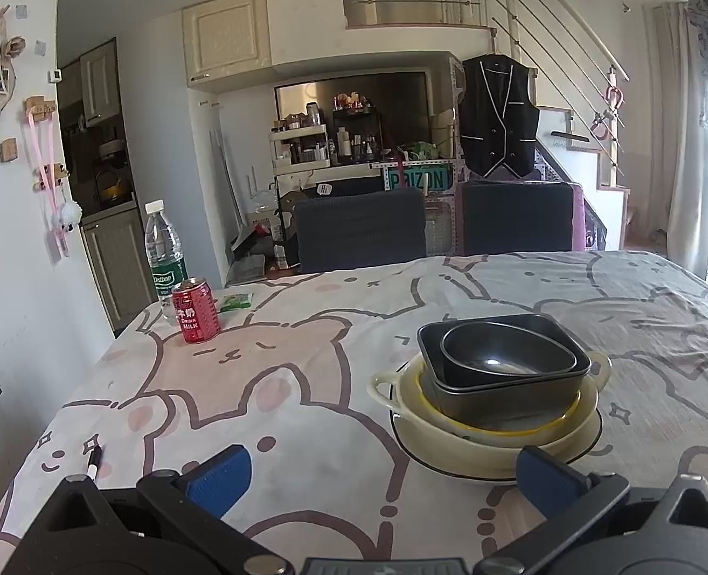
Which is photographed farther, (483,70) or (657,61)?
(657,61)

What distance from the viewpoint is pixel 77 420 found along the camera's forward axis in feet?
1.483

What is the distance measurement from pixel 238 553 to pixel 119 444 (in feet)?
1.488

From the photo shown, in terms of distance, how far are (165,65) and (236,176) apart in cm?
98.9

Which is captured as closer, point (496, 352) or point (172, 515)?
point (172, 515)

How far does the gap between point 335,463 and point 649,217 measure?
3.498 metres

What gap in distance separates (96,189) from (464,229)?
2.380 meters

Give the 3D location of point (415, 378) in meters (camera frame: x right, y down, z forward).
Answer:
(0.056, 0.082, 0.360)

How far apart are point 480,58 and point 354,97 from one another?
0.744 metres

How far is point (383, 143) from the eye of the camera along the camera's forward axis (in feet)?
7.825

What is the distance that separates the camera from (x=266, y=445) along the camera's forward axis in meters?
0.383

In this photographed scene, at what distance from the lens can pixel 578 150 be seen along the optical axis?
2.120 metres

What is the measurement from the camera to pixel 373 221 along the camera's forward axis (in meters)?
1.199

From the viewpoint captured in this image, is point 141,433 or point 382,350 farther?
point 382,350

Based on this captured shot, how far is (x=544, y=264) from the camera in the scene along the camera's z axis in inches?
30.54

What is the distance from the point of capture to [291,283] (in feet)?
2.690

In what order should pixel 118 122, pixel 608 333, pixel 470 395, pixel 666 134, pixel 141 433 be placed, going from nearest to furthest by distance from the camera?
pixel 470 395 < pixel 141 433 < pixel 608 333 < pixel 118 122 < pixel 666 134

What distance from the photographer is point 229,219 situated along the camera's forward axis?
2.624 metres

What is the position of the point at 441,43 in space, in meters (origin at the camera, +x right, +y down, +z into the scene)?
(0.442, -1.371, 1.899)

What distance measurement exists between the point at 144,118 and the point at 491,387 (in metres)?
2.453

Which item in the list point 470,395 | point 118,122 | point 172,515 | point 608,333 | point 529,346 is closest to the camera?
point 172,515

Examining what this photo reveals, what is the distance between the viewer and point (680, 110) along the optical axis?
204.4 cm

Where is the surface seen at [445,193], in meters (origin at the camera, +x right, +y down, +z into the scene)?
(0.513, -0.555, 2.246)
